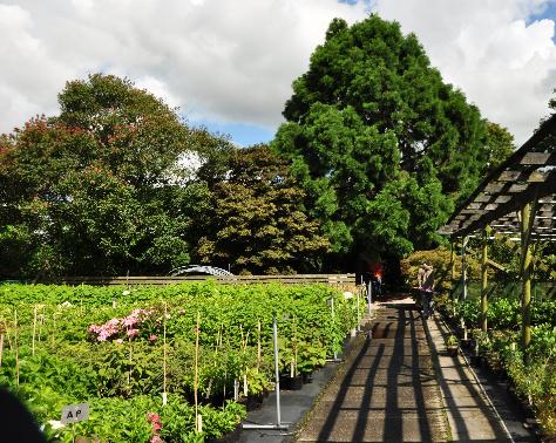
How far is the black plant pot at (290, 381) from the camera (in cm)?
835.2
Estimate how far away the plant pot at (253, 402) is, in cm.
725.0
